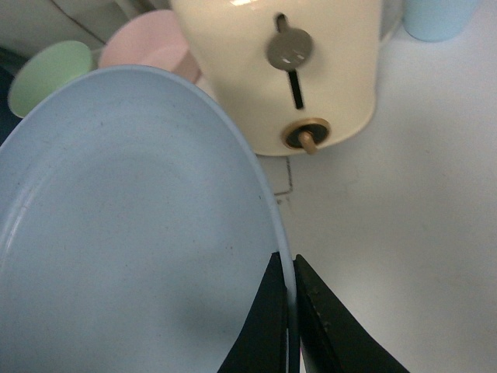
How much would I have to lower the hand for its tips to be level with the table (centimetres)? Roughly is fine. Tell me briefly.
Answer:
I'd estimate 16 centimetres.
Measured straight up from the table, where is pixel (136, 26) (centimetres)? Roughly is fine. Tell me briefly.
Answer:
It's 3 centimetres up.
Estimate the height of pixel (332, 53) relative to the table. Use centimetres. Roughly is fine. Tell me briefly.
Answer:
Its height is 11 centimetres.
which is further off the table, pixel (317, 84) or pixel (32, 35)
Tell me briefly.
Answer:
Pixel (317, 84) is higher.
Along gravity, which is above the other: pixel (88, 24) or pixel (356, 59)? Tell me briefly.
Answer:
Pixel (356, 59) is higher.
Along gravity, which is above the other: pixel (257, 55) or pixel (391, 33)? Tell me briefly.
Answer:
Pixel (257, 55) is higher.
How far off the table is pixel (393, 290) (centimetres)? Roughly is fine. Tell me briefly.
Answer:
Its height is 0 centimetres.
